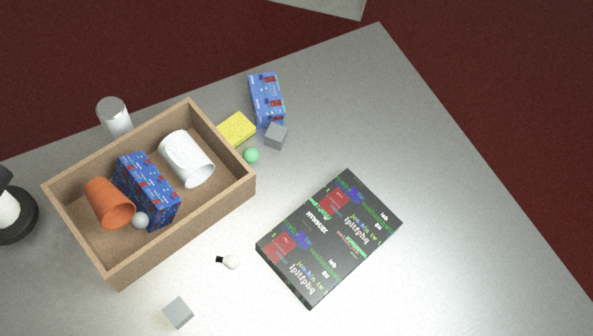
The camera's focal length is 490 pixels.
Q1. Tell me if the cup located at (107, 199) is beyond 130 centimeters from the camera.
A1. No

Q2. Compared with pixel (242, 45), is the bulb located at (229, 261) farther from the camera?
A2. No

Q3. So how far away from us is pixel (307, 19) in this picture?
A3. Close to 241.7 centimeters.

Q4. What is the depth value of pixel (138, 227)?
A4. It's roughly 106.5 centimeters from the lens.

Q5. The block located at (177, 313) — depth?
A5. Maybe 102.6 centimeters.

